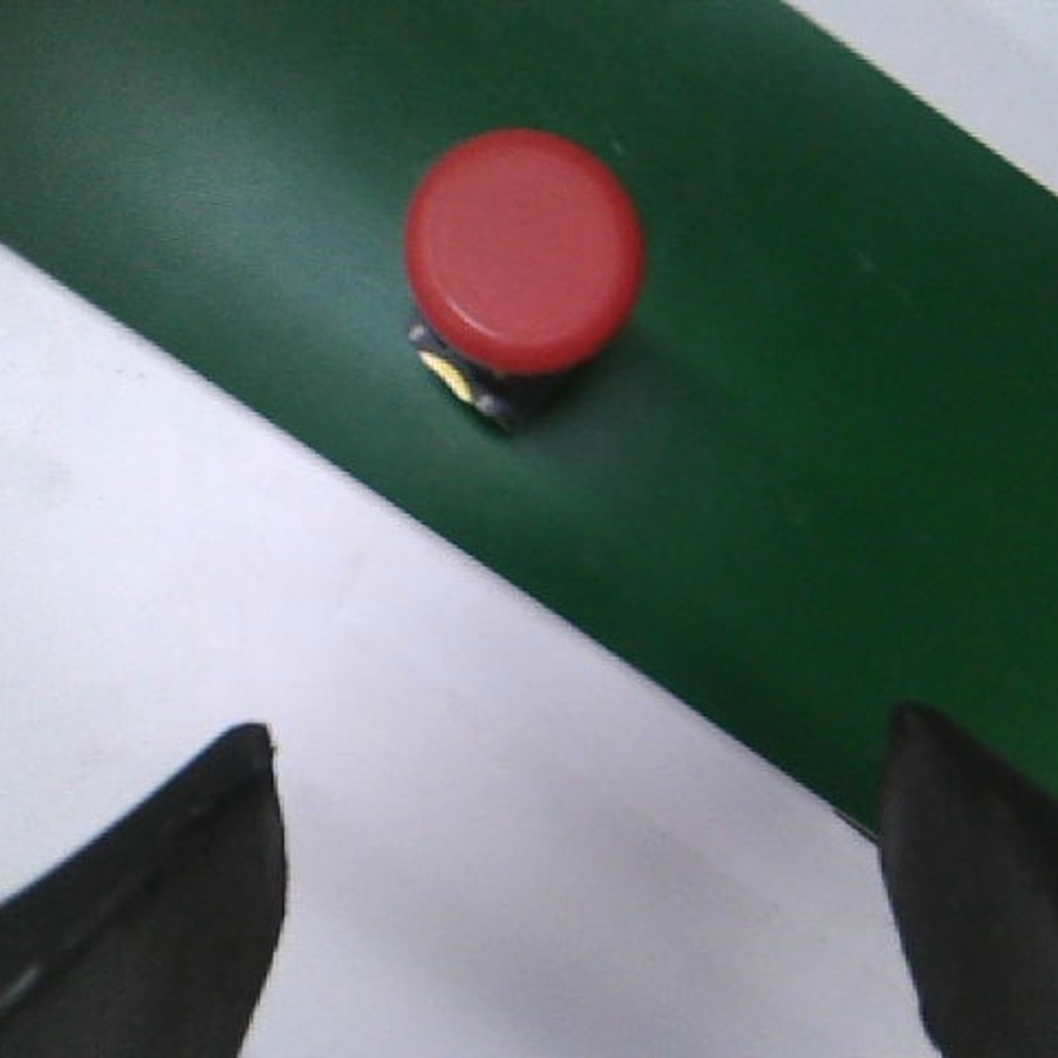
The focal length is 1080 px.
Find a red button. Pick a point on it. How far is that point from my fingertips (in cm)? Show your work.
Where the fingertips would meet: pixel (604, 801), depth ≈ 11.7 cm
Red button: pixel (523, 230), depth ≈ 19.7 cm
Forward = object depth - fingertip depth = 19.7 - 11.7 = 8.0 cm
Right of the fingertips ≈ -1.3 cm
Down from the fingertips ≈ -8.1 cm
Straight-line distance = √(forward² + right² + down²) = √(8.0² + (-1.3)² + (-8.1)²) = 11.5 cm
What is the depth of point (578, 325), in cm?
19.7
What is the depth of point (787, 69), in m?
0.254
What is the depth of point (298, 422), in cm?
24.3
